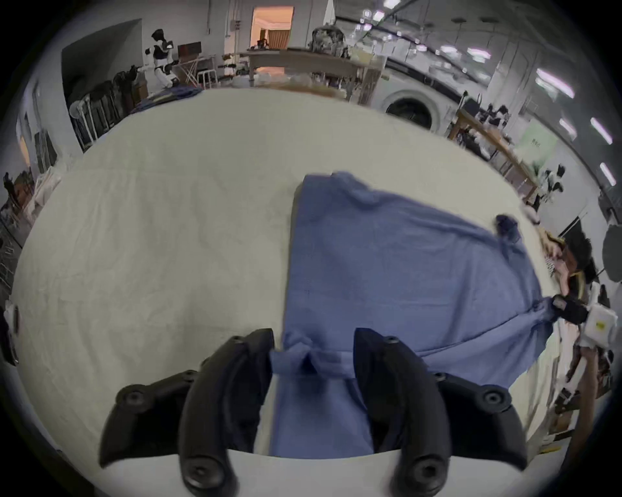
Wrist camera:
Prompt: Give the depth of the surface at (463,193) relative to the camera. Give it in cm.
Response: 33.0 cm

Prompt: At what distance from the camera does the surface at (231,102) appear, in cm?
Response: 38.6 cm

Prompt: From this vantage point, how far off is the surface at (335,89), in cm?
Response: 117.7 cm

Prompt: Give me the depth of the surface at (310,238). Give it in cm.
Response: 18.6 cm

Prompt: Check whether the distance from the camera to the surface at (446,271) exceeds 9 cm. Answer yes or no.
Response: Yes

